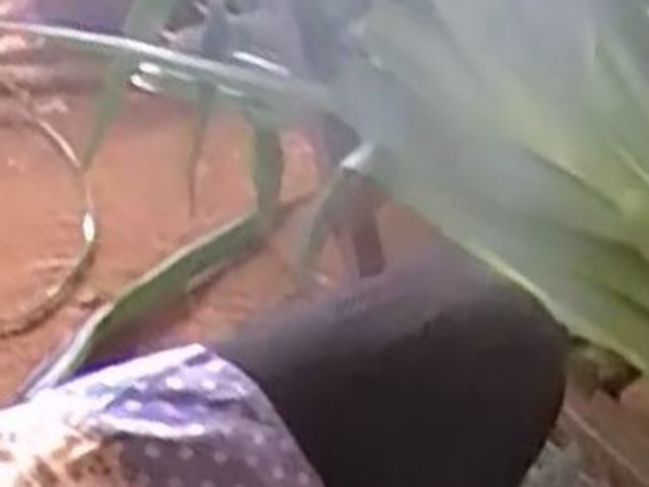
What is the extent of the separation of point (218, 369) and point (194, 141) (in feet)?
2.31

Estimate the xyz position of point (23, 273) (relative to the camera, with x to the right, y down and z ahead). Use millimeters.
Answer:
(-271, 28, 1187)

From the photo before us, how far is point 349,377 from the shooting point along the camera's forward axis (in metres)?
0.79

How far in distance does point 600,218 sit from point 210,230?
53.8 centimetres

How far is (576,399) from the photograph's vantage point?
689 millimetres

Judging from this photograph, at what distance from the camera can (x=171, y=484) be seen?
456 mm

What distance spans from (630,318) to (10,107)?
0.83 metres

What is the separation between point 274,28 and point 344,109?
111 mm

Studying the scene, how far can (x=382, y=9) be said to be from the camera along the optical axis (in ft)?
2.59

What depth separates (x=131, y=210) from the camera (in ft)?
3.97

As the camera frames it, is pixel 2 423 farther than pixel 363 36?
No

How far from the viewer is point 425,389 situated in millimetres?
743

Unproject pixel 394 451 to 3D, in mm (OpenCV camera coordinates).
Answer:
(42, 125, 758)

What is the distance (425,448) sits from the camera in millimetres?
742

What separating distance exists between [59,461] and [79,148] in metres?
0.84

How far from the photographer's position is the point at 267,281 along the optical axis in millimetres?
1147

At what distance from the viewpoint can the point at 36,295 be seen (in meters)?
1.16

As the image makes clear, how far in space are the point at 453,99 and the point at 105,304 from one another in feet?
1.62

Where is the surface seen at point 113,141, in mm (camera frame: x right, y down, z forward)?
(-198, -95, 1245)
